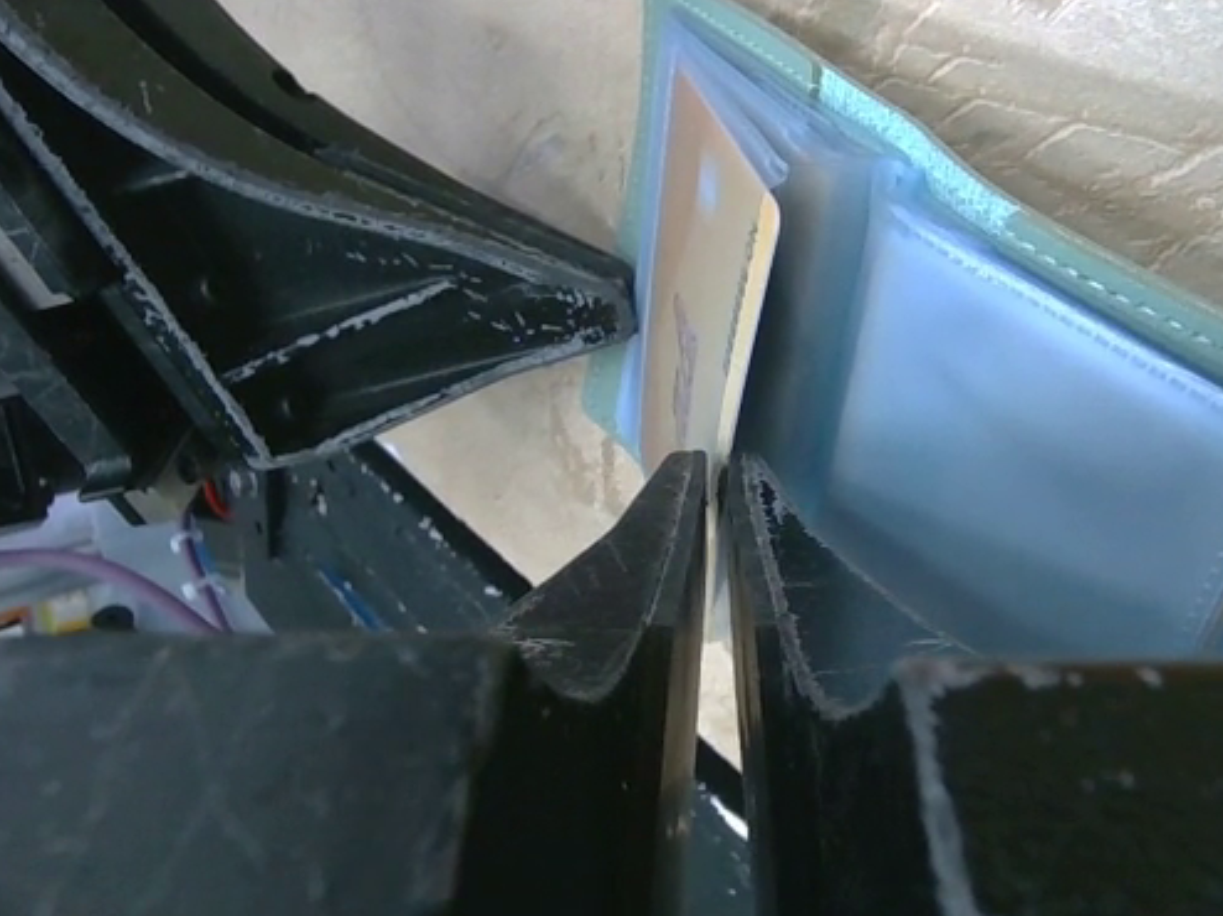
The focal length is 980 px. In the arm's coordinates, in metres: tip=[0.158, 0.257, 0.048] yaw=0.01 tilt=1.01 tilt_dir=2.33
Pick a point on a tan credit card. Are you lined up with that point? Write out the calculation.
Tan credit card: at (719, 209)
Going straight down, the gripper lands at: (816, 445)
Offset right in the picture ≈ -0.012 m
Offset up in the picture ≈ 0.039 m
Picture right, in the arm's axes = (cos(yaw), sin(yaw)) = (cos(0.01), sin(0.01)) = (1.000, 0.010)
Picture up, in the arm's axes = (-sin(yaw), cos(yaw)) = (-0.010, 1.000)
Move = offset right · picture right + offset up · picture up = -0.012 · (1.000, 0.010) + 0.039 · (-0.010, 1.000) = (-0.012, 0.039) m
New position = tip + move = (0.158, 0.257) + (-0.012, 0.039) = (0.146, 0.296) m
Length of the move = √((-0.012)² + 0.039²) = 0.041 m
Lined up (within 0.02 m)? 0.041 ≥ 0.02, so no
